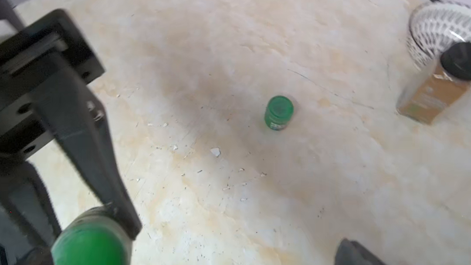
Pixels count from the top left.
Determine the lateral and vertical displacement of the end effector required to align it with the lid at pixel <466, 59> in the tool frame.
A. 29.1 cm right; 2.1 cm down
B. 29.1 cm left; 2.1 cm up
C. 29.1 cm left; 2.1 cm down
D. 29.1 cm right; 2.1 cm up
A
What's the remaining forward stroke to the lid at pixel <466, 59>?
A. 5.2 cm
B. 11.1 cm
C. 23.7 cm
C
